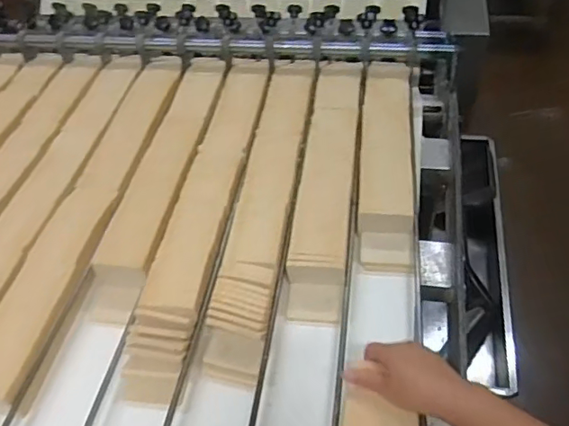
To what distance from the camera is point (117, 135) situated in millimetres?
897

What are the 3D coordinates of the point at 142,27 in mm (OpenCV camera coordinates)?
(-325, -426, 1211)

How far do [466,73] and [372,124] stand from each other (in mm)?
729

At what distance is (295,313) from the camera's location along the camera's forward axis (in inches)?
27.19

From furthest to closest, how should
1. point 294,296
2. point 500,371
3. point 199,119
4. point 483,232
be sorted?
point 483,232, point 500,371, point 199,119, point 294,296

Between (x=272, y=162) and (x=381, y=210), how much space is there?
195mm

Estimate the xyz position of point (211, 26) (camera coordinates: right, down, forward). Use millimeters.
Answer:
(-166, -423, 1197)

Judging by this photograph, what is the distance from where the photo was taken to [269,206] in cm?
77.0

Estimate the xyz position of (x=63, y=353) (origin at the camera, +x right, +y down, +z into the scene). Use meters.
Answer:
(-0.290, 0.185, 0.695)

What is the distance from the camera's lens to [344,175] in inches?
31.37

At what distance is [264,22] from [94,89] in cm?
42.1

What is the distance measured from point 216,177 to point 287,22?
0.550 m

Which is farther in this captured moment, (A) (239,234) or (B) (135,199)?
(B) (135,199)

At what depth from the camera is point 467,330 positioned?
69.84 inches

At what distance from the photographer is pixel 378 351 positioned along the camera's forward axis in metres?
0.571

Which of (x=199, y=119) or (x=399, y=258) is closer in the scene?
(x=399, y=258)

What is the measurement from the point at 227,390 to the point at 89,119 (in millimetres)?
565

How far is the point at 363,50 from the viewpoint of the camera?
3.145 feet

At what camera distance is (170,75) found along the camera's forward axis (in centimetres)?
101.6

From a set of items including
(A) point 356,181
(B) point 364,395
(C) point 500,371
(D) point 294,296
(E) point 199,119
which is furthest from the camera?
(C) point 500,371

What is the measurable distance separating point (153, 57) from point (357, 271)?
2.050ft

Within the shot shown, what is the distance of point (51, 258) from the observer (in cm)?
74.4

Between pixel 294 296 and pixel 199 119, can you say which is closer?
pixel 294 296
